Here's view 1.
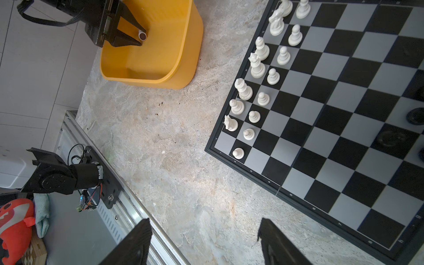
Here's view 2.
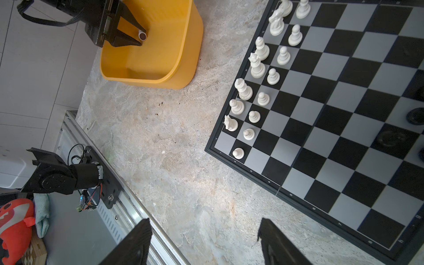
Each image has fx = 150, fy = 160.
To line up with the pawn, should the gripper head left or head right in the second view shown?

right

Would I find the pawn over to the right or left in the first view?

right

